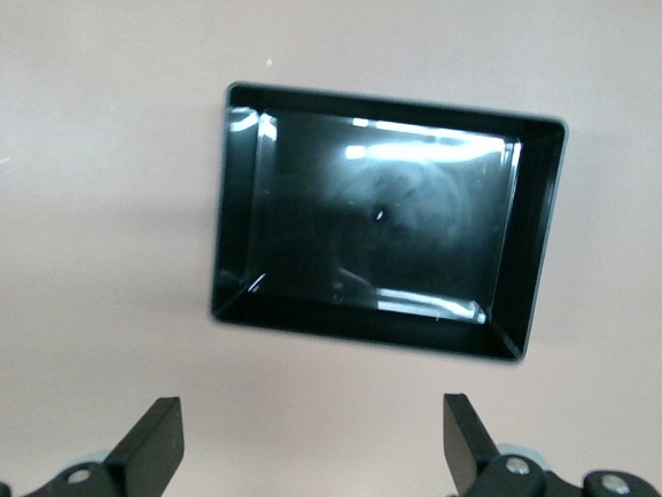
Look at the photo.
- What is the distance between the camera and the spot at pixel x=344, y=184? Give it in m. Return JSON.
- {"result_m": 0.513}
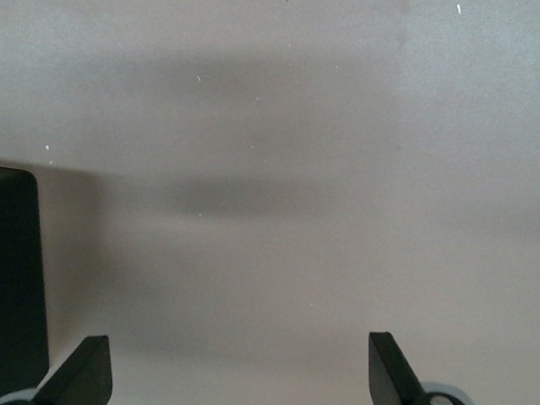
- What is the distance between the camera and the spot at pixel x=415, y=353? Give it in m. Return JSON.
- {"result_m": 0.381}
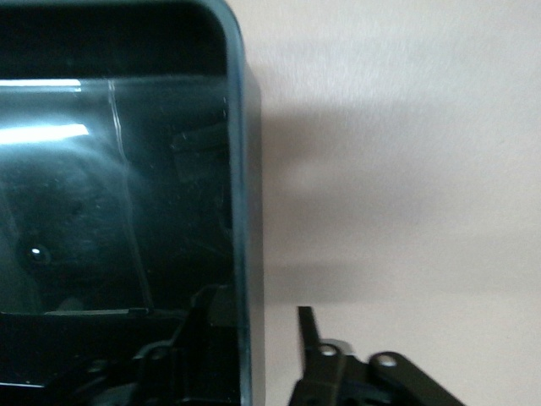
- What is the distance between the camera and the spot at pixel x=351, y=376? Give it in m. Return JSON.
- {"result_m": 0.108}
